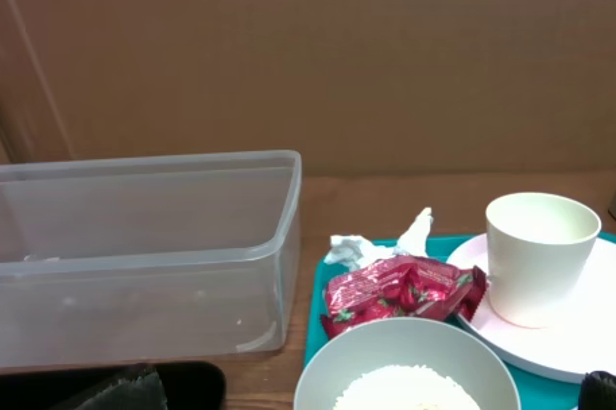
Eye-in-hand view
**how far is the small pale bowl at (x=405, y=343) away from the gripper tips
a. 4.0 cm
b. 19.5 cm
c. 8.9 cm
d. 1.8 cm**
b. 19.5 cm

